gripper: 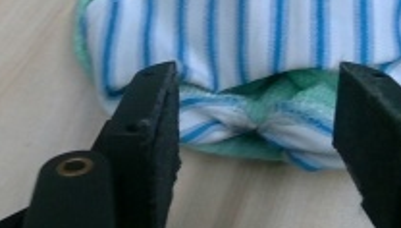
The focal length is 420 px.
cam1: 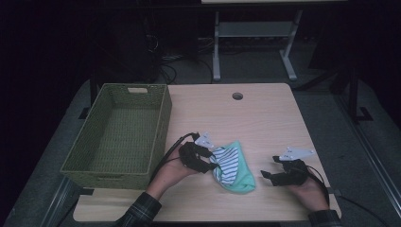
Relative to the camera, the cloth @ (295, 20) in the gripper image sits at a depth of 13.7 cm.
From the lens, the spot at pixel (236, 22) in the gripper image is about 14.3 cm away.
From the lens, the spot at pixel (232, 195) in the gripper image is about 15.7 cm away.
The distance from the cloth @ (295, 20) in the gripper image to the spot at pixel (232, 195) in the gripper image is 6.8 cm.
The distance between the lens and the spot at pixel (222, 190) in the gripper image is 15.8 cm.
